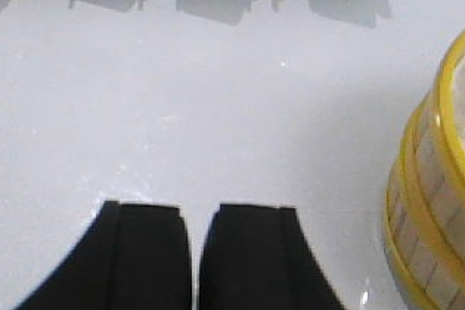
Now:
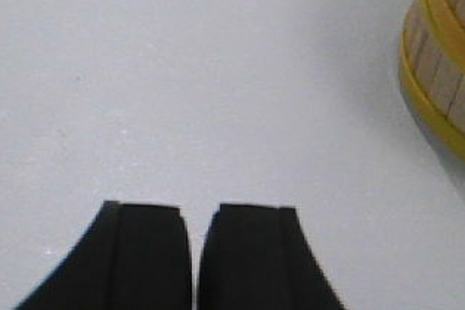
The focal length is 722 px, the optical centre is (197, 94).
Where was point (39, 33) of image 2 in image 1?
[44, 185]
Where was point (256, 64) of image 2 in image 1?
hidden
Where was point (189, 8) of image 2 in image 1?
[186, 156]
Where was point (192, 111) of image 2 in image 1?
hidden
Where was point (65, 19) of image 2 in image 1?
[69, 170]
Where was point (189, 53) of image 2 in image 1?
[185, 208]
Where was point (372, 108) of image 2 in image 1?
[356, 272]
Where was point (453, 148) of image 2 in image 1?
out of view
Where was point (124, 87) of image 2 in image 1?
hidden
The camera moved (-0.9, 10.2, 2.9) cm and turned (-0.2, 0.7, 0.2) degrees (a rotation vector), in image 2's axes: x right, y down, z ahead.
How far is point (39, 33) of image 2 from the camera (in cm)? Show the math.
Same point in image 1: (44, 185)
Lens distortion: small
Corrected for the turn = (44, 185) rotated by (0.2, -0.7, -0.2) degrees = (35, 183)
Disparity in y = 183 − 33 = 150 px
Pixels from centre = 183 − 94 = 89 px
Depth = (focal length × move down − pixels from centre × move ahead) ÷ disparity = (722 × 10.2 − 89 × 2.9) ÷ 150 = (7364.4 − 258.1) ÷ 150 = 7106.3 ÷ 150 = 47.4 cm
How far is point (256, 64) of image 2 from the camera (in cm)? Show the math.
Same point in image 1: hidden, so can't triangulate
Depth by eye ≈ 45.7 cm
